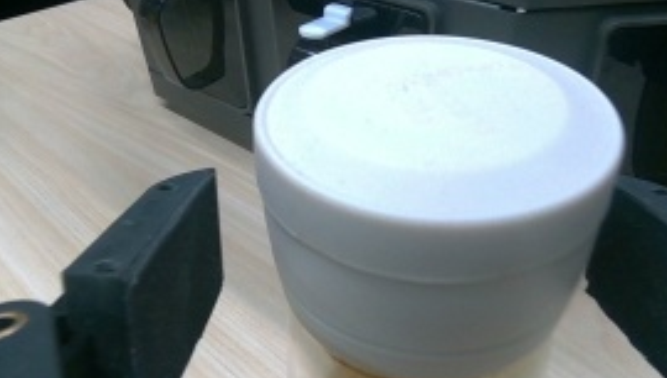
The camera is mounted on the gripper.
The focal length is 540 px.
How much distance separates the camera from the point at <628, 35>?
Around 16.2 cm.
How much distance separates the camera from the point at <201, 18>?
Around 27.5 cm.
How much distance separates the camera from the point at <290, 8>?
Around 23.5 cm.
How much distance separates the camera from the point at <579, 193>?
Around 7.0 cm.
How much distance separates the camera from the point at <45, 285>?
Around 24.0 cm.
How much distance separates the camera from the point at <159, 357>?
Around 7.3 cm.
